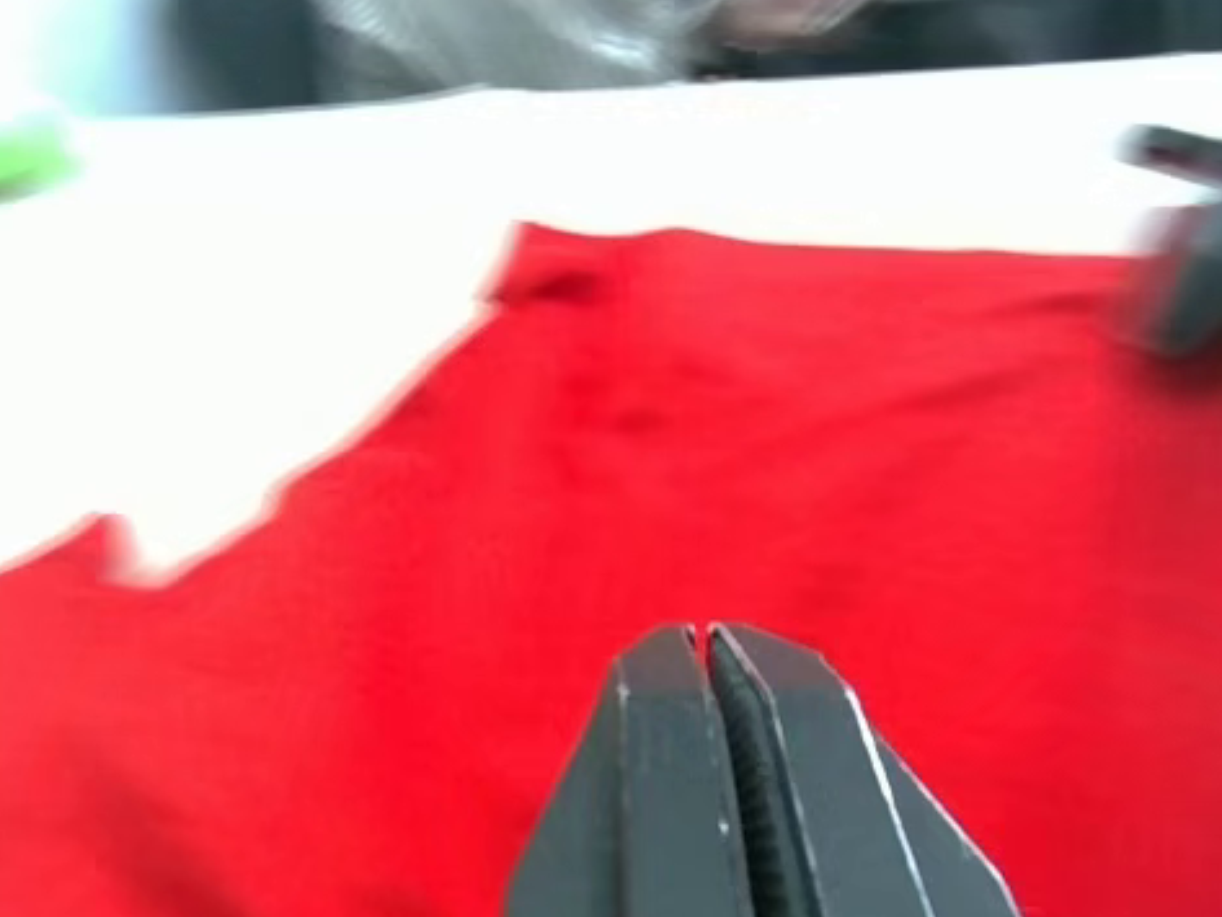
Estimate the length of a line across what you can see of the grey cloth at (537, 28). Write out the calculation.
Real size: about 32.8 cm
Opposite edges: (329, 28), (701, 28)
Size in the image = 701 - 329 = 372 px
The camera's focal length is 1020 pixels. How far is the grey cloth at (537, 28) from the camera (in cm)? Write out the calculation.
Distance = focal length * real size / size in the image = 1020 * 32.8 / 372 = 89.9 cm
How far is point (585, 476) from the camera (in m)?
0.290
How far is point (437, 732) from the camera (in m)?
0.219
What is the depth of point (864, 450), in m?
0.283
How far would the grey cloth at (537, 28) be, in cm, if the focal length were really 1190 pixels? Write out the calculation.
Distance = focal length * real size / size in the image = 1190 * 32.8 / 372 = 104.9 cm
